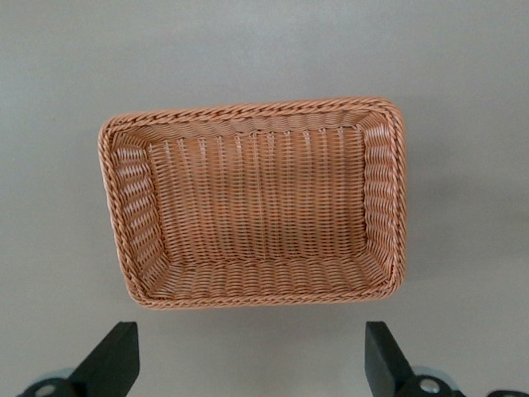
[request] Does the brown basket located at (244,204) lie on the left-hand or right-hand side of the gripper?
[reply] Left.
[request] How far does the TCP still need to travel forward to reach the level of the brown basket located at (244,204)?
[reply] ~338 mm.
